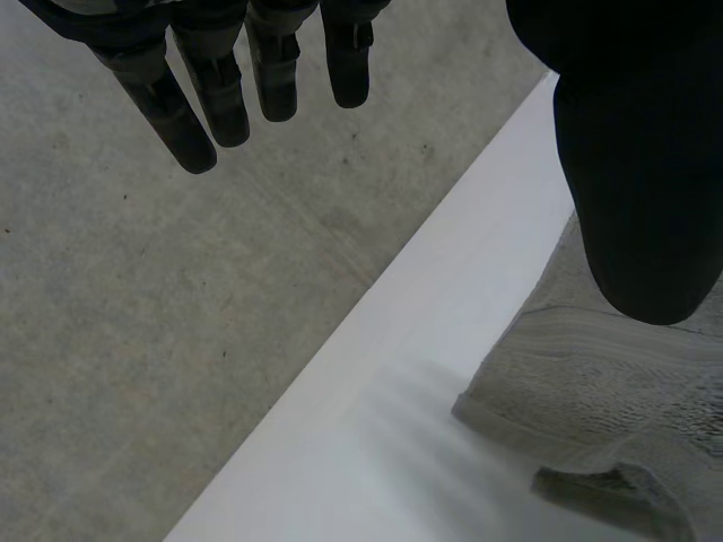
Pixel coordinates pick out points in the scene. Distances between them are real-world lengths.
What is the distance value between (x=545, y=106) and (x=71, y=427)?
0.77m

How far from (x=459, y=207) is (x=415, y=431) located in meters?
0.36

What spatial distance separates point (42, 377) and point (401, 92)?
1.960ft

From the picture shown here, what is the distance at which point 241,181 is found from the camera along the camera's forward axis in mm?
575

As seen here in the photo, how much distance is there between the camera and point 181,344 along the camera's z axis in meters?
0.56

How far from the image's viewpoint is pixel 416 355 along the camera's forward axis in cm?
44.3

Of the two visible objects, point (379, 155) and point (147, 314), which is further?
point (379, 155)

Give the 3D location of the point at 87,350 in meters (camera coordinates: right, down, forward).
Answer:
(-0.325, 0.090, 0.519)

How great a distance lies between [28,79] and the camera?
1.562 ft

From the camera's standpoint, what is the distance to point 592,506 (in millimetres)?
228

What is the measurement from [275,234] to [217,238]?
7.5 centimetres

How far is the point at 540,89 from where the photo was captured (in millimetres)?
729

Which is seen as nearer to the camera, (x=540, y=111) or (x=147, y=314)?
(x=147, y=314)

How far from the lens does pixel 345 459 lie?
41.0cm

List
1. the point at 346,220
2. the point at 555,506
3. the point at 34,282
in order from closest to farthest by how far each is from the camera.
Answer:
the point at 555,506
the point at 34,282
the point at 346,220

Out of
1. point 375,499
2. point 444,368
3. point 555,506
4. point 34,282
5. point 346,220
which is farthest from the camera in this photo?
point 346,220

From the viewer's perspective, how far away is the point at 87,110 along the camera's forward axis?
1.640ft

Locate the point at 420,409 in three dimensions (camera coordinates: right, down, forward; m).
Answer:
(0.050, 0.116, 0.381)

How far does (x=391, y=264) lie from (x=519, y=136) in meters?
0.27

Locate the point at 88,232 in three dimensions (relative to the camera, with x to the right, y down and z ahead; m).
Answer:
(-0.317, -0.050, 0.510)

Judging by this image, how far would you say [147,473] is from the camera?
55.6 cm

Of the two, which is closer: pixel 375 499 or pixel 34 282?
pixel 375 499

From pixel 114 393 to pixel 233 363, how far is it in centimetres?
14.3
